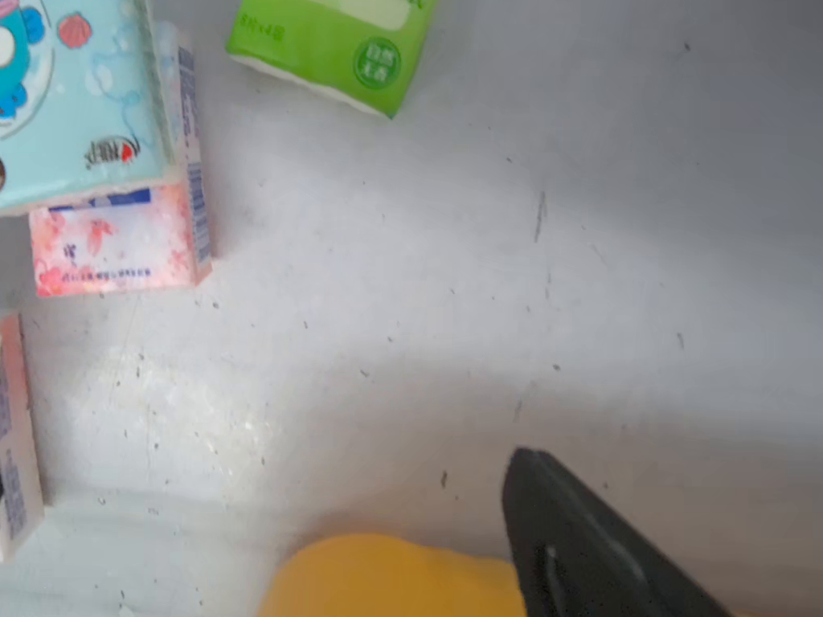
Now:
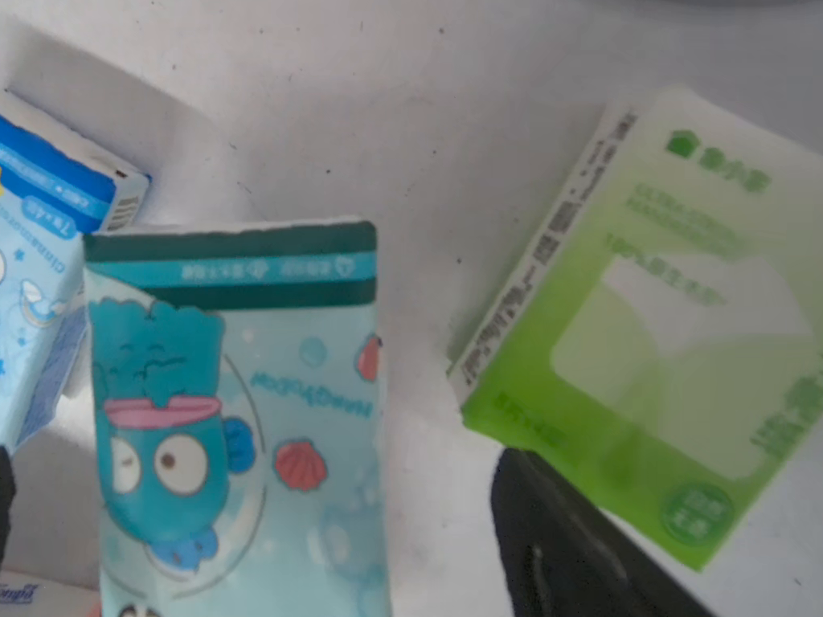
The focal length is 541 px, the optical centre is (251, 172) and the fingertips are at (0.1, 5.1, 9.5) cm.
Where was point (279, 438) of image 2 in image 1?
[59, 15]
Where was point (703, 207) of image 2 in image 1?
out of view
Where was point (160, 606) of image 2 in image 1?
out of view
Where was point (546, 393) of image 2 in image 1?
[269, 2]
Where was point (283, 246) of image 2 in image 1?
out of view
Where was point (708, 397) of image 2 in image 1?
out of view
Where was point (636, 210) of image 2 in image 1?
out of view
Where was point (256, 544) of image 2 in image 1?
[51, 89]
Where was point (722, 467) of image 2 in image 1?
[385, 22]
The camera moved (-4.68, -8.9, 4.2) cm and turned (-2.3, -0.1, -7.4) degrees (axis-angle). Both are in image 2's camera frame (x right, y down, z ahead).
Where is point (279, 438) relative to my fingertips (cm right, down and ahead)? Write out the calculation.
Same point in image 1: (59, 15)
Lens distortion: small
Corrected for the turn = (59, 15) rotated by (2.3, 0.1, 7.4) degrees = (81, -32)
Parallax in y = -32 - 438 = -470 px
Pixels from centre = -32 - 172 = -204 px
Depth = (focal length · move down - pixels from centre · move ahead) / parallax = (541 · (-8.9) - (-204) · 4.2) / (-470) = (-4814.9 - (-856.8)) / (-470) = -3958.1 / (-470) = 8.4 cm
Right of the camera ≈ 0.4 cm
Down from the camera ≈ 3.9 cm
From the fingertips = (right, down, depth) - fingertips = (0.4, 3.9, 8.4) - (0.1, 5.1, 9.5) = (0.3, -1.2, -1.1) cm
Would the fingertips close on that exact spot? maybe
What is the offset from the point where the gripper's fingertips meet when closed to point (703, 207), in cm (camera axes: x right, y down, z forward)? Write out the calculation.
Same point in image 1: out of view, so can't triangulate
Depth ≈ 9.7 cm
Right of the camera = (x - centre x) · depth / focal length = (703 - 251) · 9.7 / 541 = 8.1 cm
Down from the camera = (y - centre y) · depth / focal length = (207 - 172) · 9.7 / 541 = 0.6 cm
From the fingertips = (right, down, depth) - fingertips = (8.1, 0.6, 9.7) - (0.1, 5.1, 9.5) = (8.0, -4.5, 0.2) cm
Would the fingertips close on that exact spot? no
